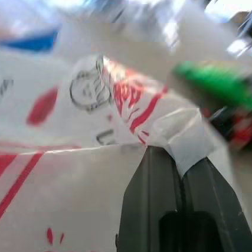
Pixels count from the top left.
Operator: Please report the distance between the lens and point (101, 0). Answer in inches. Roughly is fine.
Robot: roughly 19 in
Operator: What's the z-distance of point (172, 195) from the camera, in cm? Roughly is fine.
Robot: roughly 6 cm
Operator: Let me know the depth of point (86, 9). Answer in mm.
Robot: roughly 448 mm
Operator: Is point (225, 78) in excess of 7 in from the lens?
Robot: yes
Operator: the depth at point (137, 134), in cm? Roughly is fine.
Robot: roughly 10 cm
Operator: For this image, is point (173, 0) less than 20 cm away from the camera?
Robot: no
